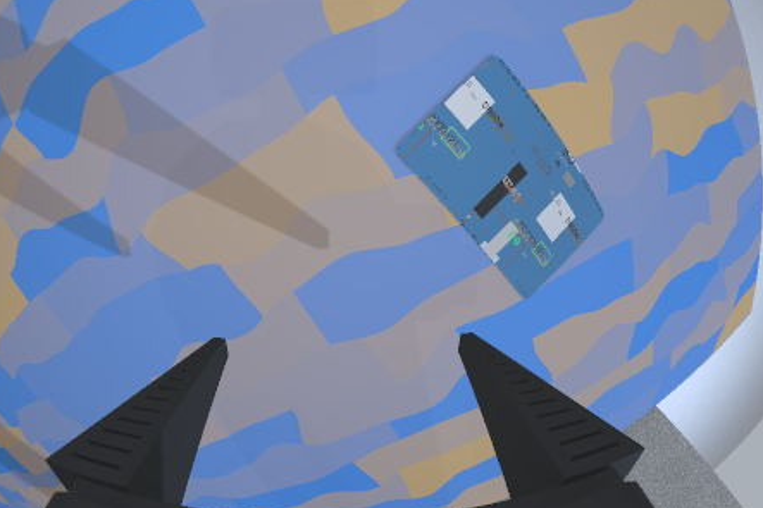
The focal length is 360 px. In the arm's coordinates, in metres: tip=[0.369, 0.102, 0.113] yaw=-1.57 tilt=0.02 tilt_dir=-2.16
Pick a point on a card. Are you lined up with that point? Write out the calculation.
Card: at (505, 176)
Where the gripper would land: (341, 308)
Offset right in the image ~ 0.062 m
Offset up in the image ~ 0.051 m
Image right, in the arm's axes = (cos(yaw), sin(yaw)) = (cos(-1.57), sin(-1.57)) = (0.001, -1.000)
Image up, in the arm's axes = (-sin(yaw), cos(yaw)) = (1.000, 0.001)
Move = offset right * image right + offset up * image up = 0.062 * (0.001, -1.000) + 0.051 * (1.000, 0.001) = (0.051, -0.062) m
New position = tip + move = (0.369, 0.102) + (0.051, -0.062) = (0.420, 0.040) m
Length of the move = sqrt(0.051**2 + (-0.062)**2) = 0.080 m
Lined up (within 0.02 m)? 0.080 >= 0.02, so no
